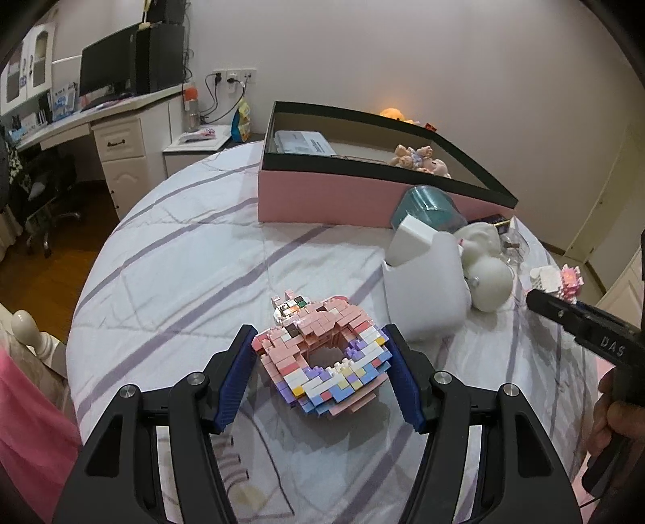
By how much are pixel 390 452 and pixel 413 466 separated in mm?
15

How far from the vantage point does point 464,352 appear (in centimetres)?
13.6

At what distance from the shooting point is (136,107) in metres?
0.637

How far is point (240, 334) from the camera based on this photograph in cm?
10.4

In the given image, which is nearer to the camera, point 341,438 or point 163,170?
point 341,438

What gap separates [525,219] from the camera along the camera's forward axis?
1.635 meters

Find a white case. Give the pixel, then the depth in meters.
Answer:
(427, 282), 0.123 meters

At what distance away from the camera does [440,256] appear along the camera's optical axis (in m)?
0.126

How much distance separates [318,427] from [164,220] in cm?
18.8

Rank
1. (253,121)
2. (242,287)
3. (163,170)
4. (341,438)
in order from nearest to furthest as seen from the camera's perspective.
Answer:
1. (341,438)
2. (242,287)
3. (163,170)
4. (253,121)

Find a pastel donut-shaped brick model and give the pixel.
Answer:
(323, 367)

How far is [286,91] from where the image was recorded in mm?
1092

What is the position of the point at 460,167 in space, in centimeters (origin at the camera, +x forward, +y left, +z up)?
(30.6, -21.5, 14.6)

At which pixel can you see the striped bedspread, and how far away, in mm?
[181, 282], 140 mm

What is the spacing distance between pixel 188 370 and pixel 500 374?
0.632 ft

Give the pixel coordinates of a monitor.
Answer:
[108,69]

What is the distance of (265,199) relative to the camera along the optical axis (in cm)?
18.4

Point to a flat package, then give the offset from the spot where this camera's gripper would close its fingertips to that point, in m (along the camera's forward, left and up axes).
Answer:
[300, 141], offset (0.116, 0.018, 0.169)

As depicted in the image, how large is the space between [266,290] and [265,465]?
0.099 metres

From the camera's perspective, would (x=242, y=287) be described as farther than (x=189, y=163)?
No

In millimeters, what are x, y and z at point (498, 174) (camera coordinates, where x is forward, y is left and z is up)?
(1379, -1343, 669)

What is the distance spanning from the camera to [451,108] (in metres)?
1.103
